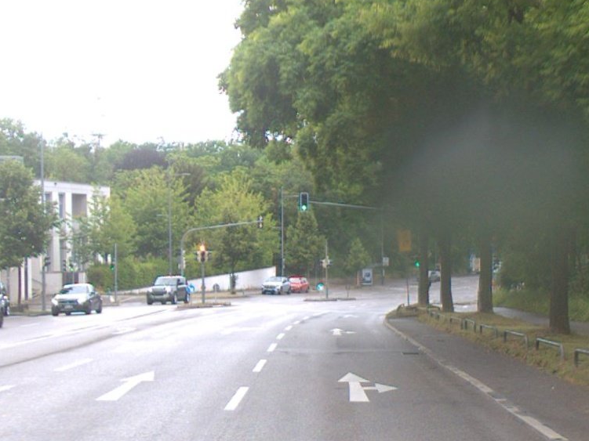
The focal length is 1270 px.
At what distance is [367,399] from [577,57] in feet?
20.1

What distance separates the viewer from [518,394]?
17334 mm

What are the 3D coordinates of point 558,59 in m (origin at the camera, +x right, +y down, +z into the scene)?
(2.65, -1.55, 12.64)

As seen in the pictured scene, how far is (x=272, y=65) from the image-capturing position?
22160 millimetres

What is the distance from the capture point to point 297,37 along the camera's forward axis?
23090mm

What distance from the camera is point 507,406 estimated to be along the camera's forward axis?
51.4ft

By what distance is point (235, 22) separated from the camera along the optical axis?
2652 cm

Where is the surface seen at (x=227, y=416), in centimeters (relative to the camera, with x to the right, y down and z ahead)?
(-78, 215, 1456)

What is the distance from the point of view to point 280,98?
23.5 m

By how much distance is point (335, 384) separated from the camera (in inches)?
765

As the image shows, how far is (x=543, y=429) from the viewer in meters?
13.3

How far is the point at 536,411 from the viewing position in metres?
15.0

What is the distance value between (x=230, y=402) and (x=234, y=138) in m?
14.5

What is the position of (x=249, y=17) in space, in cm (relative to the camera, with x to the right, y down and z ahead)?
(-91, -401, 2646)

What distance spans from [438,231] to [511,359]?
88.6 ft

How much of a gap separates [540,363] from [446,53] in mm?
8795

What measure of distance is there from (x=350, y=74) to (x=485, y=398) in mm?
6272
